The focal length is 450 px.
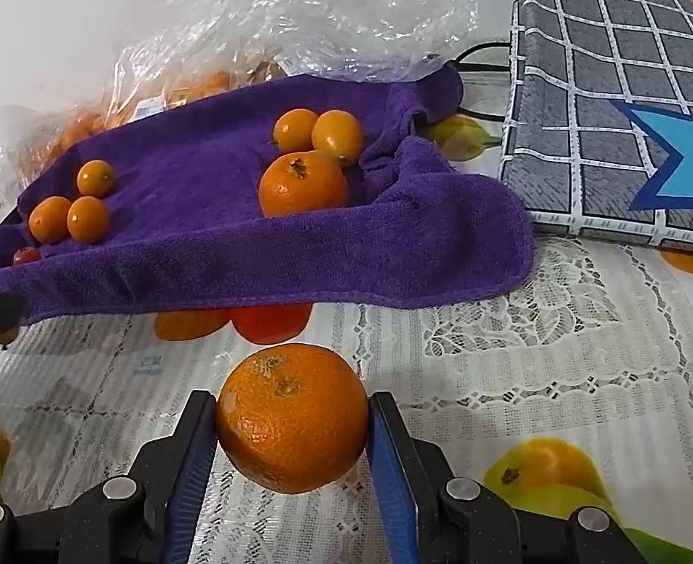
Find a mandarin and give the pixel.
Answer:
[292, 418]

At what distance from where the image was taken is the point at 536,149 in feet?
0.670

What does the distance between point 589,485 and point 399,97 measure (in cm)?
22.5

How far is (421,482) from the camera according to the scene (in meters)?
0.082

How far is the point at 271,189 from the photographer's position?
0.199m

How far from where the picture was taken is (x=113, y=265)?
20.0 centimetres

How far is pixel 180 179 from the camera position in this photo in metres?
0.315

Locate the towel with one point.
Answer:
[210, 231]

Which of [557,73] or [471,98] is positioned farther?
[471,98]

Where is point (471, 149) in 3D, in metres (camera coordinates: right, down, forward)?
(0.079, -0.082, 0.265)

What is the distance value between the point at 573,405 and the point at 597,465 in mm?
23

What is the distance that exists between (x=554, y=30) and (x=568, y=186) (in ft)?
0.528

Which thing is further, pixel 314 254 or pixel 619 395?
pixel 314 254

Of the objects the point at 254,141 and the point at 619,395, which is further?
the point at 254,141

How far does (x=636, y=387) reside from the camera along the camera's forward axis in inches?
5.06

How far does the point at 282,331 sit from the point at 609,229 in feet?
0.488

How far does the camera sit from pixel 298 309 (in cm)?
19.5

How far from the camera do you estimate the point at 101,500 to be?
6.6 cm

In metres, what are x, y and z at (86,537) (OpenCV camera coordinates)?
(-0.041, 0.042, 0.056)
